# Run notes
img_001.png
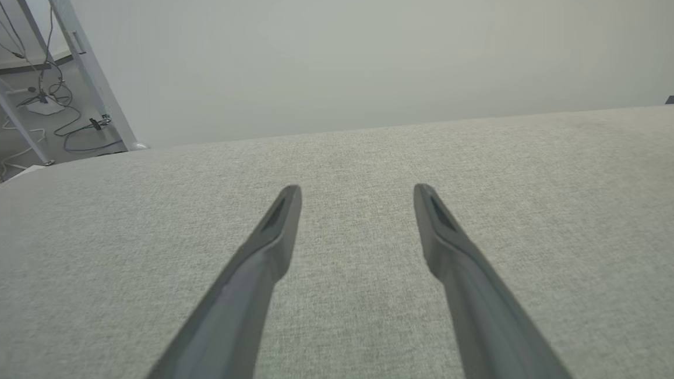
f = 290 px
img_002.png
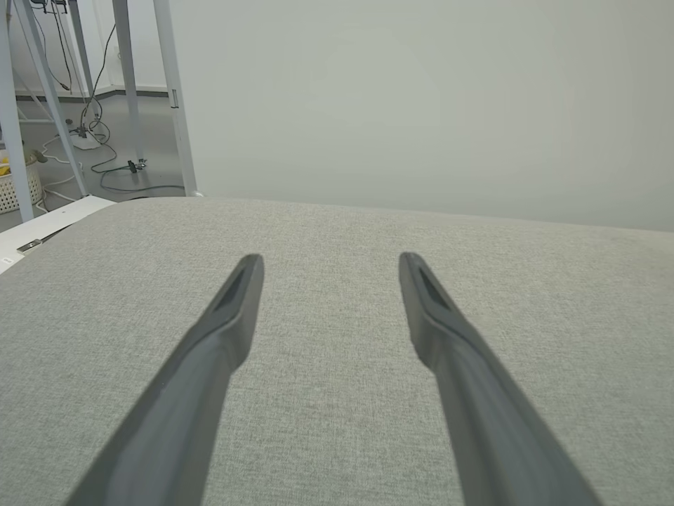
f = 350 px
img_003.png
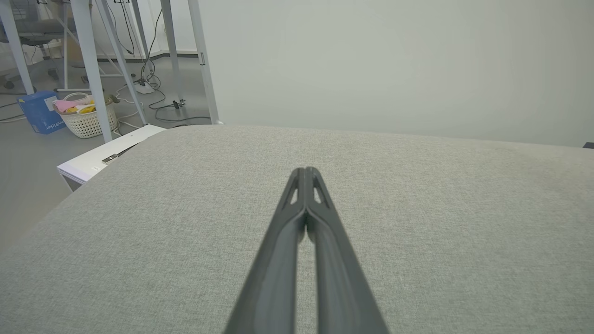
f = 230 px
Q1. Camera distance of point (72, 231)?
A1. 24.6 cm.

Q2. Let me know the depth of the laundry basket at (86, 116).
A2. 112.1 cm.

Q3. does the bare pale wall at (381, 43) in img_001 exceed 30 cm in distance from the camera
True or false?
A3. True.

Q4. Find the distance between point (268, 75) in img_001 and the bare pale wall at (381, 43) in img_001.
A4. 21.0 cm.

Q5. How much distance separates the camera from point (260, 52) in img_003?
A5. 62.1 cm.

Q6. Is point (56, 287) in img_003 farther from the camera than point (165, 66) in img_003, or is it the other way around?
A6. Point (165, 66) in img_003.

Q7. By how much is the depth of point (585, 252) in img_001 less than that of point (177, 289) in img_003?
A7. 3.2 cm.

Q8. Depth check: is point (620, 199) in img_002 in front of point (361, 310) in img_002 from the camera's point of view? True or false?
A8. False.

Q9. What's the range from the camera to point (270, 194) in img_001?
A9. 23.0 cm.

